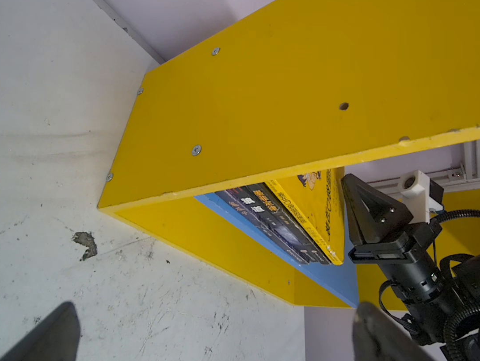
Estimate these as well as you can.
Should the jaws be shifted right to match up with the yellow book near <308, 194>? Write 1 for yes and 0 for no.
1

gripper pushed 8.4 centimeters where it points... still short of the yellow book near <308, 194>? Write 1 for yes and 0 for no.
1

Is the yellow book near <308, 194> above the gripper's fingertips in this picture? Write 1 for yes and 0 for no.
1

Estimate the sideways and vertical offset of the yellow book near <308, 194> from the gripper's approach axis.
9.6 centimeters right, 9.1 centimeters down

